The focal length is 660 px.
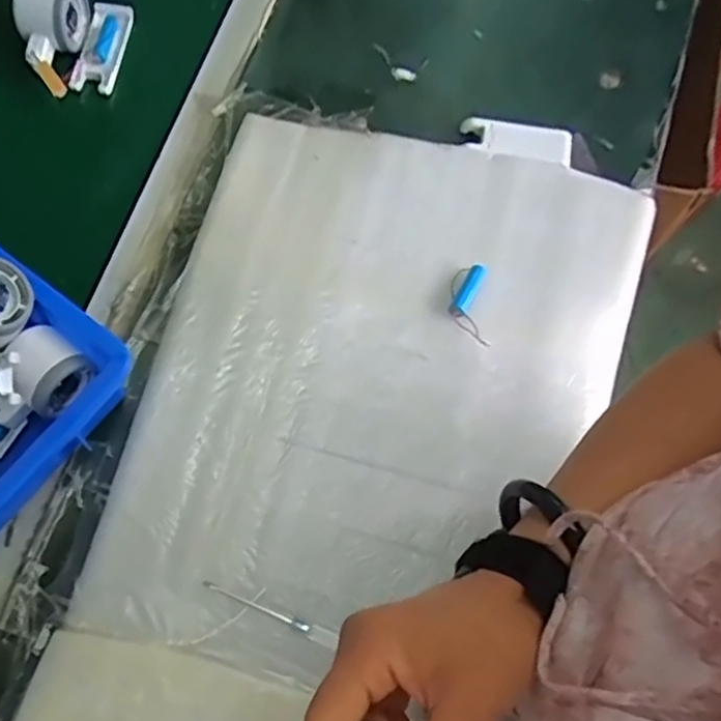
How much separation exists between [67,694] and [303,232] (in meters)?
0.421

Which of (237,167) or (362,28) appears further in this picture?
(362,28)

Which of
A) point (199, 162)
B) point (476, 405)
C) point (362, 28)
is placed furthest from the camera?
point (362, 28)

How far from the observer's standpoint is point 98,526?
0.481 metres

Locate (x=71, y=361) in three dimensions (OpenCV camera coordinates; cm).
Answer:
(-21.9, 0.2, 47.8)

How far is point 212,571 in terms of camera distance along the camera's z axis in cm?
48.2

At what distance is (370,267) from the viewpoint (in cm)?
59.2

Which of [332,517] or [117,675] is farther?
[332,517]

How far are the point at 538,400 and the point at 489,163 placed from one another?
0.225 metres

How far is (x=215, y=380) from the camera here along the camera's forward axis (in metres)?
0.547

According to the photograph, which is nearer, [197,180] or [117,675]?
[117,675]

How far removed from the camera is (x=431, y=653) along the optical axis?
0.263 m

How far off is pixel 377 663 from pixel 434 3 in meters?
0.699

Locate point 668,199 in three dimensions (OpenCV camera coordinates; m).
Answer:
(0.378, -0.191, 0.953)

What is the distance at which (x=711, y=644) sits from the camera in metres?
0.244

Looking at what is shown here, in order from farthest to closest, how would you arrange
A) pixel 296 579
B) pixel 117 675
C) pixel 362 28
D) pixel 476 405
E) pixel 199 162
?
pixel 362 28 > pixel 199 162 > pixel 476 405 > pixel 296 579 > pixel 117 675

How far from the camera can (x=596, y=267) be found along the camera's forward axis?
0.627 m

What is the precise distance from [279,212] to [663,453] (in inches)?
14.58

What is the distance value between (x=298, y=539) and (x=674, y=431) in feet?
0.872

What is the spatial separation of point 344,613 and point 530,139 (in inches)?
18.22

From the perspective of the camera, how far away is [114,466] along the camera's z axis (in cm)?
50.8

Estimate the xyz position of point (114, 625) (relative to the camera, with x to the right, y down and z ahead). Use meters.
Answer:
(-0.184, 0.198, 0.450)

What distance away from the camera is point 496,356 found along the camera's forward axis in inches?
22.77
